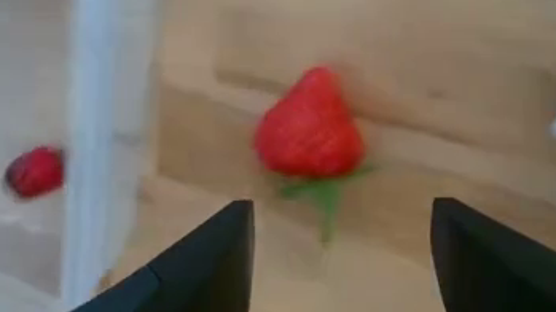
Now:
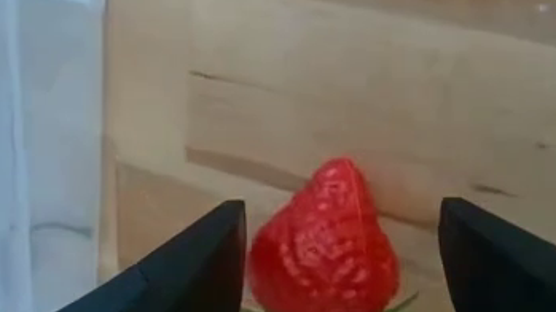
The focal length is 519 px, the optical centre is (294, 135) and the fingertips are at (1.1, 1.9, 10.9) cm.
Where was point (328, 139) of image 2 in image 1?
[321, 57]
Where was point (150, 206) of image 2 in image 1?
[186, 120]
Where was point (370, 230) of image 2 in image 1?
[340, 113]
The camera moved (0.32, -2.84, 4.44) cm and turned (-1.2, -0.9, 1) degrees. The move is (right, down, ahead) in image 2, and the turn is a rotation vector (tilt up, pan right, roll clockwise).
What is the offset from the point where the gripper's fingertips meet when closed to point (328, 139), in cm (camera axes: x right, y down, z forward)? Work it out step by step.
In image 1: (321, 57)
Lens distortion: small
Corrected for the turn = (321, 57) rotated by (1.2, 0.9, -1) degrees = (328, 45)
Disparity in y = 45 - 139 = -94 px
Pixels from centre = 45 - 135 = -90 px
Depth = (focal length * move down - pixels from centre * move ahead) / disparity = (519 * (-2.84) - (-90) * 4.44) / (-94) = (-1473.96 - (-399.6)) / (-94) = -1074.36 / (-94) = 11.4 cm
Right of the camera = (x - centre x) * depth / focal length = (328 - 294) * 11.4 / 519 = 0.7 cm
Down from the camera = (y - centre y) * depth / focal length = (139 - 135) * 11.4 / 519 = 0.1 cm
From the fingertips = (right, down, depth) - fingertips = (0.7, 0.1, 11.4) - (1.1, 1.9, 10.9) = (-0.4, -1.8, 0.5) cm
Between the fingers? maybe
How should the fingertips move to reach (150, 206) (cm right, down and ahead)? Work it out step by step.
In image 1: (186, 120)
Lens distortion: small
Corrected for the turn = (186, 120) rotated by (1.2, 0.9, -1) degrees = (194, 111)
Disparity in y = 111 - 206 = -95 px
Pixels from centre = 111 - 135 = -24 px
Depth = (focal length * move down - pixels from centre * move ahead) / disparity = (519 * (-2.84) - (-24) * 4.44) / (-95) = (-1473.96 - (-106.56)) / (-95) = -1367.4 / (-95) = 14.4 cm
Right of the camera = (x - centre x) * depth / focal length = (150 - 294) * 14.4 / 519 = -4.0 cm
Down from the camera = (y - centre y) * depth / focal length = (206 - 135) * 14.4 / 519 = 2.0 cm
From the fingertips = (right, down, depth) - fingertips = (-4.0, 2.0, 14.4) - (1.1, 1.9, 10.9) = (-5.1, 0.1, 3.5) cm
Between the fingers? no
